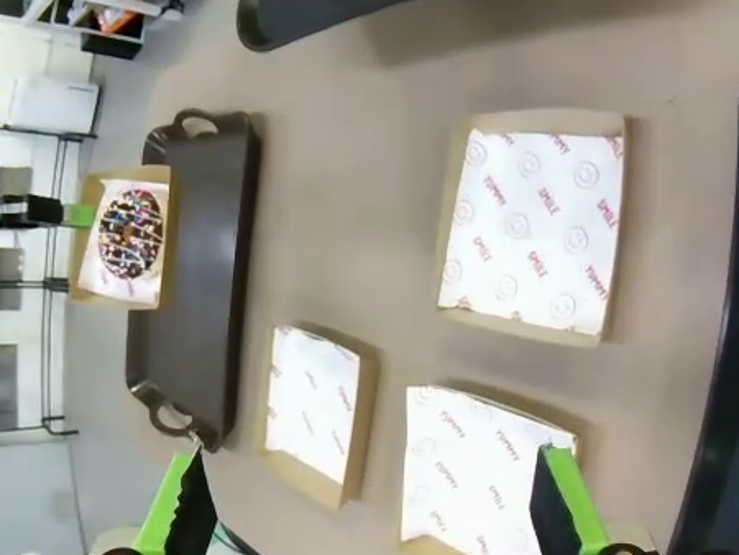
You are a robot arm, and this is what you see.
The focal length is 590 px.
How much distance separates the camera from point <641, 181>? 0.347 meters
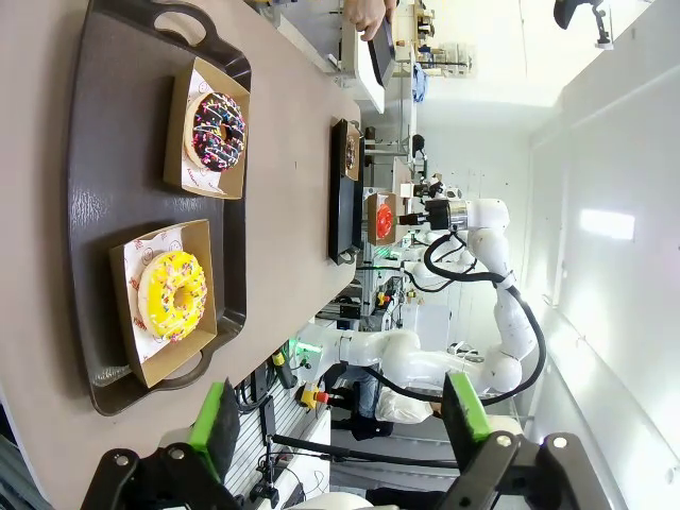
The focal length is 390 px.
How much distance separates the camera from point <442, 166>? 4.714 meters
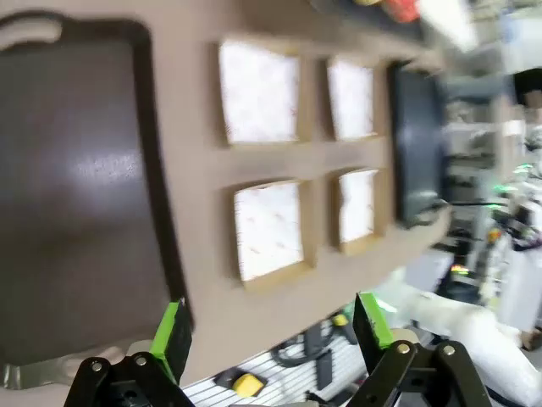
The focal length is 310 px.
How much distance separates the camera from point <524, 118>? 1.865 meters
